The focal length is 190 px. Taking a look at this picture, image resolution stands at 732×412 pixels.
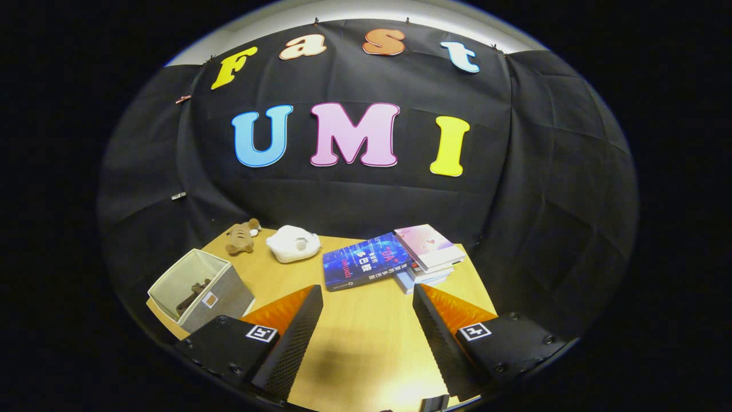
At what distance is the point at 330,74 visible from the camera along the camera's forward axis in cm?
56.8

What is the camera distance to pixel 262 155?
73.3cm

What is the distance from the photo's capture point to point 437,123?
2.173 feet

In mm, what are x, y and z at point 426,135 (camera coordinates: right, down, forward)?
(229, -369, 689)

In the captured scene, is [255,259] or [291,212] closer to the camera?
[255,259]

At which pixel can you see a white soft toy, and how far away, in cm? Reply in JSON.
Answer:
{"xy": [293, 242], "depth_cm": 58.5}

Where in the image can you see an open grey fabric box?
[201, 289]

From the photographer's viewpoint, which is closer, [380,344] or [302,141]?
[380,344]

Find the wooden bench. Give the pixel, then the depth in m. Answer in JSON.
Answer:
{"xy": [366, 343], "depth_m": 0.338}

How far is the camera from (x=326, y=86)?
59.4cm

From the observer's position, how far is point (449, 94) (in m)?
0.595

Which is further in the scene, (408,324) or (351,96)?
(351,96)

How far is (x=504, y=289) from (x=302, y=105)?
134.7 centimetres

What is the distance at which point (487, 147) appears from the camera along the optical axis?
69.5 centimetres

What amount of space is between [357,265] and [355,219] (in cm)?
35.4

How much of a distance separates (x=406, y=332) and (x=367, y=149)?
0.737m

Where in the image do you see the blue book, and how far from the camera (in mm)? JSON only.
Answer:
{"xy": [360, 262], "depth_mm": 555}

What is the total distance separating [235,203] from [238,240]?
38.3 centimetres

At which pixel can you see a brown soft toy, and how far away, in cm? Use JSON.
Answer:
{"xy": [241, 237], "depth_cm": 65.7}

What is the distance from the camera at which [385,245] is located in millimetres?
600

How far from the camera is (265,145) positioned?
2.339ft

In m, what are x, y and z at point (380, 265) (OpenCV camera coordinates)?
(0.027, 0.173, 0.522)
